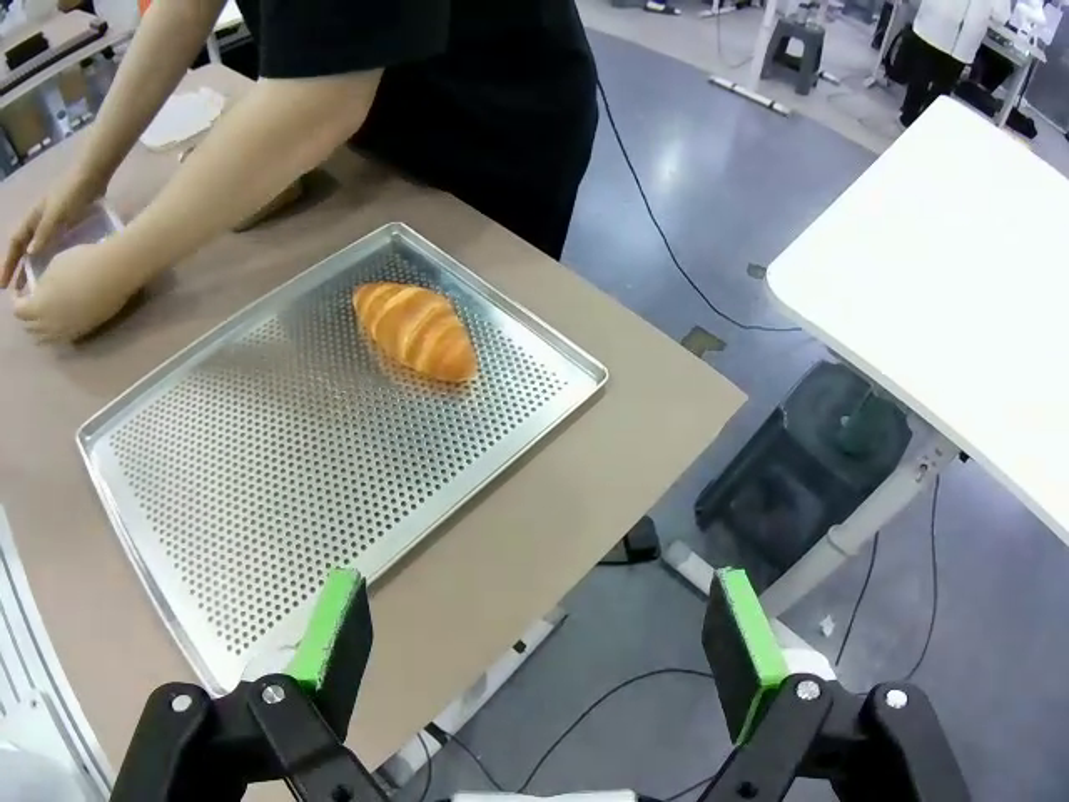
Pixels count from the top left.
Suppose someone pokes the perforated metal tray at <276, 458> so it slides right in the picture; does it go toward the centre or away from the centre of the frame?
toward the centre

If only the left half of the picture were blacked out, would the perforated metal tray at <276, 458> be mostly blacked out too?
yes

